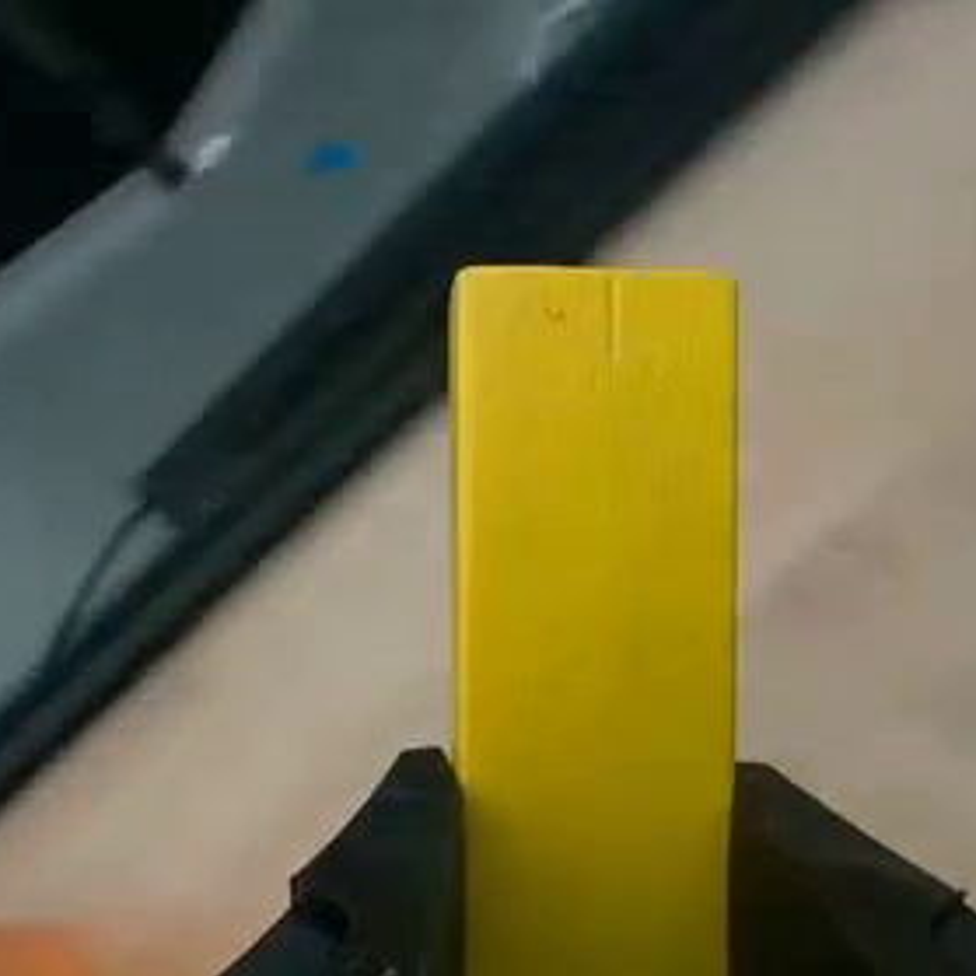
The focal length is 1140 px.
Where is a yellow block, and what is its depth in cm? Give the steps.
Position in the image: (596, 442)
Edges: (456, 694), (732, 694)
Size in the image = 732 - 456 = 276 px
Physical size ≈ 2.3 cm
Depth = focal length × physical size / size in the image = 1140 × 2.3 / 276 = 9.5 cm
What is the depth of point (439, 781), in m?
0.102
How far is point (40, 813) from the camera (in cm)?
36.6
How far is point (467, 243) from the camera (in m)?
0.351
